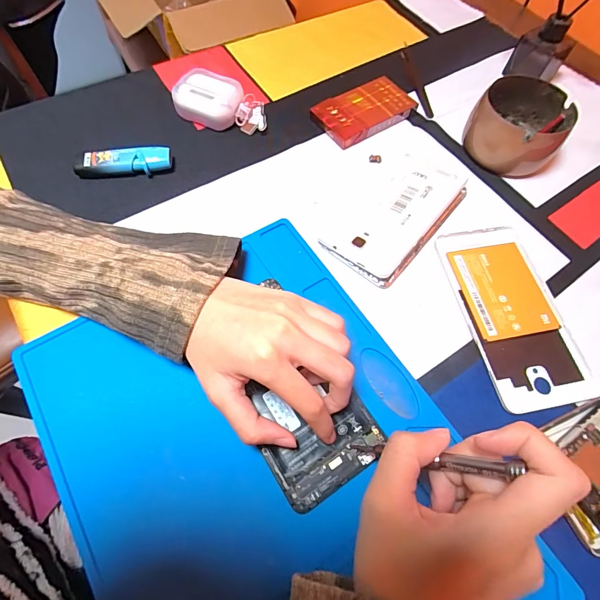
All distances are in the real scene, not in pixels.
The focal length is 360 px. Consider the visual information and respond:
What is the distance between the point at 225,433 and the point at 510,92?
0.412 metres

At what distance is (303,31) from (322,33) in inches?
0.95

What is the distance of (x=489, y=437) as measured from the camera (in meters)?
0.159

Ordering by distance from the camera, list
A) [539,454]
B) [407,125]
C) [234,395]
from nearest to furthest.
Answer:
[539,454] → [234,395] → [407,125]

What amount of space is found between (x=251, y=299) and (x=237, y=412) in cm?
6.8

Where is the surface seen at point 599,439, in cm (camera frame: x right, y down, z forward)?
(19.6, 9.2, 23.8)

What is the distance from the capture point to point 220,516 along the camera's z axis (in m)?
0.220

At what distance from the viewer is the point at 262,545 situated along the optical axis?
0.214 m

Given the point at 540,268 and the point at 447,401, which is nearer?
the point at 447,401

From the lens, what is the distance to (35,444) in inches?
15.64

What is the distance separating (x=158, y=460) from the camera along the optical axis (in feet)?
0.751

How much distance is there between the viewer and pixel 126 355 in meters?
0.259

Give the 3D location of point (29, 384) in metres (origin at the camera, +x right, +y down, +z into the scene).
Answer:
(-0.185, 0.058, 0.248)

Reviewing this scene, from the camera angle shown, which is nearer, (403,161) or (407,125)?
(403,161)

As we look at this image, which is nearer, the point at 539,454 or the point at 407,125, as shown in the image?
the point at 539,454

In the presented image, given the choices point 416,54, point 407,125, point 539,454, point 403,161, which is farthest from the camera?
point 416,54

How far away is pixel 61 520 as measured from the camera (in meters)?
0.354

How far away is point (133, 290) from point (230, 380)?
8.4cm

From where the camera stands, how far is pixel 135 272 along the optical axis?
23.2 cm

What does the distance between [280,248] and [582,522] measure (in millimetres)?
274

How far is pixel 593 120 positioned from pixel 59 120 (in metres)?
0.563

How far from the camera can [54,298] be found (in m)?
0.251

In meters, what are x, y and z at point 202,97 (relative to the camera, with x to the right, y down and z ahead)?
(-0.095, -0.197, 0.353)
